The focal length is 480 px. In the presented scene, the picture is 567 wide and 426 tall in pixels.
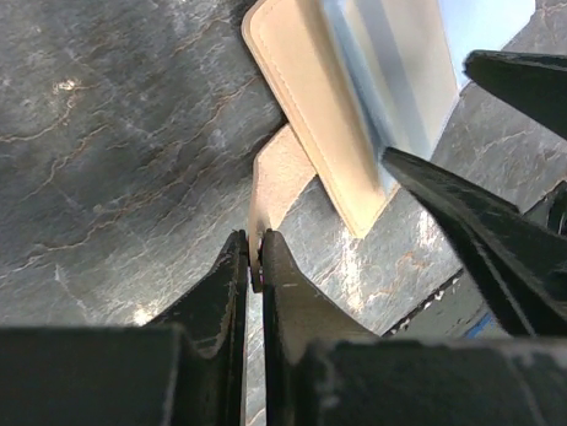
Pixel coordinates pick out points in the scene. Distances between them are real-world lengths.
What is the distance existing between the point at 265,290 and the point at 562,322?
7.3 cm

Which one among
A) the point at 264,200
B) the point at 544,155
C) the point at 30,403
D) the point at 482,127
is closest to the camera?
the point at 30,403

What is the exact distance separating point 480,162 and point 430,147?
7.7 centimetres

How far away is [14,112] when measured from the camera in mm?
106

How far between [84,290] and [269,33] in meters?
0.092

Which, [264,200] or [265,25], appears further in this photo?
[264,200]

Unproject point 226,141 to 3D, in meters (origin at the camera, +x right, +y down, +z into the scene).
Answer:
(-0.018, -0.022, 0.150)

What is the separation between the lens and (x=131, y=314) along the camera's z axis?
14.8 centimetres

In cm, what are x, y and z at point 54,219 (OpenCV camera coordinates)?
(-5.9, 0.2, 12.1)

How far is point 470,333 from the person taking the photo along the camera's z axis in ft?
1.102

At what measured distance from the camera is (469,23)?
209 millimetres

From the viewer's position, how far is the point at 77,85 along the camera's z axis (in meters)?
0.114

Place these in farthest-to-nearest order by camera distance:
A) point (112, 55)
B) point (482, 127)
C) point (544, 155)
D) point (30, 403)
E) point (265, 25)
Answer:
point (544, 155) → point (482, 127) → point (265, 25) → point (112, 55) → point (30, 403)

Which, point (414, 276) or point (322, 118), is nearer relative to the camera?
point (322, 118)

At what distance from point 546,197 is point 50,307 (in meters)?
0.350

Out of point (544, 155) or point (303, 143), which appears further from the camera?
point (544, 155)

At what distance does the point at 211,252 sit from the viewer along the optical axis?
161 millimetres

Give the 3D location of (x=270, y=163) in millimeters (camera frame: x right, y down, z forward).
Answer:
(-5, -17, 163)

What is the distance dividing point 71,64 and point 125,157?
28mm

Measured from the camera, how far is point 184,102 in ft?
0.443

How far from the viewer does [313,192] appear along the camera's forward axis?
0.608ft

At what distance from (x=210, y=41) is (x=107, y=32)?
0.100ft

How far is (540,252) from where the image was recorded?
12.8 cm
